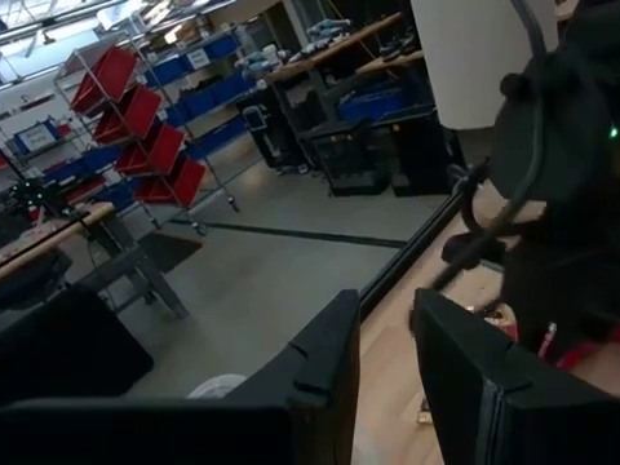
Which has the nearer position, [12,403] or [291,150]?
[12,403]

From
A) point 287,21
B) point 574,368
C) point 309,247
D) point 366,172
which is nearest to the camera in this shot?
point 574,368

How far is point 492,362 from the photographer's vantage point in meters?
0.064

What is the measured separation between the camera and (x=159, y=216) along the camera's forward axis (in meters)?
4.847

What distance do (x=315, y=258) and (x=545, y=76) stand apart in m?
2.453

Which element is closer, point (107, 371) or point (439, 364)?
point (439, 364)

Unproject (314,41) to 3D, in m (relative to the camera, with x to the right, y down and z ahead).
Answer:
(0.045, -1.682, 3.703)

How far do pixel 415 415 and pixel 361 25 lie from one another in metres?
4.013

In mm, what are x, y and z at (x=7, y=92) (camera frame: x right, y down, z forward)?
(-3182, -1477, 4642)

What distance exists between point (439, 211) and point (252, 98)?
3754mm

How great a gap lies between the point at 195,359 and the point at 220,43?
408.6cm

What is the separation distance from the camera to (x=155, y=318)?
2.951 metres

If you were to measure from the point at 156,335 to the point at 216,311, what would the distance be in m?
0.429

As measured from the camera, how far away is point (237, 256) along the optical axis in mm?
3249

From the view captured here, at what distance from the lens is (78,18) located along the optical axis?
5.009 meters

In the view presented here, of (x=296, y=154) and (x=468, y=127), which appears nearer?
(x=468, y=127)

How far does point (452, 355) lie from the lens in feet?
0.242

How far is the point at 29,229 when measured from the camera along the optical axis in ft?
9.354

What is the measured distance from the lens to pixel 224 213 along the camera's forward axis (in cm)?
433.2

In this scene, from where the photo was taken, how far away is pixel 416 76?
10.313 feet

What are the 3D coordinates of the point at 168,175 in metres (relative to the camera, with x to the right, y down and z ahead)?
(-1.212, -0.496, 3.712)

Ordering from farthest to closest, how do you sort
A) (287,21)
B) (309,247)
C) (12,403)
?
(287,21) > (309,247) > (12,403)

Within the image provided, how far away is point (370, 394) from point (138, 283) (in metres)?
2.770
